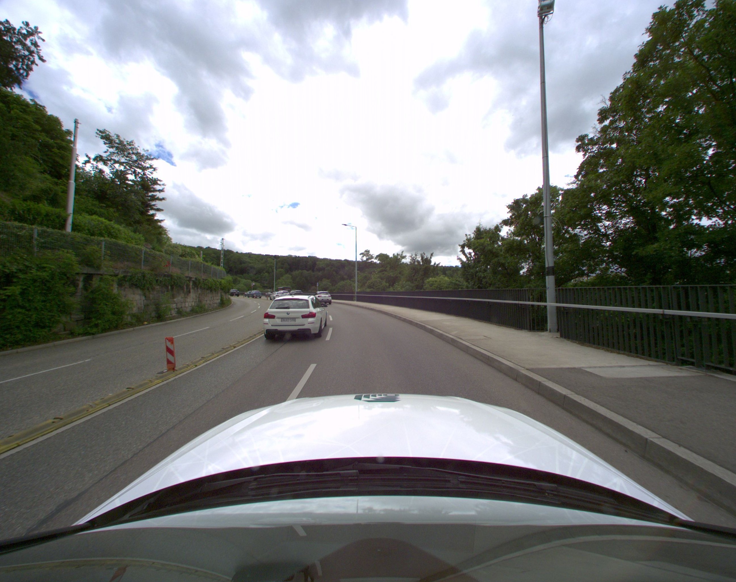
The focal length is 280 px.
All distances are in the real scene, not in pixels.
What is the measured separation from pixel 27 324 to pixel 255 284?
7147 centimetres

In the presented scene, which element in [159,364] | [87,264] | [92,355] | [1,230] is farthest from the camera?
[87,264]

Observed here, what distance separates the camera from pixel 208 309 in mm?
22211

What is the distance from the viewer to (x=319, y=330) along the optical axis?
9136 mm

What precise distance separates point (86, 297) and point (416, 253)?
24847mm

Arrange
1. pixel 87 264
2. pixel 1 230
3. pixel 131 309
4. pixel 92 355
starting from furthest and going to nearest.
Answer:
pixel 131 309, pixel 87 264, pixel 1 230, pixel 92 355

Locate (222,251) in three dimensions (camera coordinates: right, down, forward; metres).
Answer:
(-22.90, -5.74, 41.86)

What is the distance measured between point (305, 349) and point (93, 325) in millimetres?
9465

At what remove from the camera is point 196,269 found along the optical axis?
2148 cm

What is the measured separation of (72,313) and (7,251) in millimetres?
2574

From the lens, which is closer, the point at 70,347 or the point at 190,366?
the point at 190,366

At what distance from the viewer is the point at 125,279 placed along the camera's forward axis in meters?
12.6

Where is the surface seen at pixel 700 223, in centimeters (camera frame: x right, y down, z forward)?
(967, -192, 813)

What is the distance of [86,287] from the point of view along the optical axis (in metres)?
10.6

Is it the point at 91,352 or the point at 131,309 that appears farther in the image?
the point at 131,309

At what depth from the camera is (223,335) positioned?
35.1 feet

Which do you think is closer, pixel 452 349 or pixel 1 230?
pixel 452 349

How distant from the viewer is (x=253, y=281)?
76.3m

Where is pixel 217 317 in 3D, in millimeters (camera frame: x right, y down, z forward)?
(-10697, 1872, 18909)

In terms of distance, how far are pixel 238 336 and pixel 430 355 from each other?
7.46 m

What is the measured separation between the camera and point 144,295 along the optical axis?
13929 millimetres

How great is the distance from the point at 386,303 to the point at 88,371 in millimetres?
22618

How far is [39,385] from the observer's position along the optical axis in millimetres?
5085
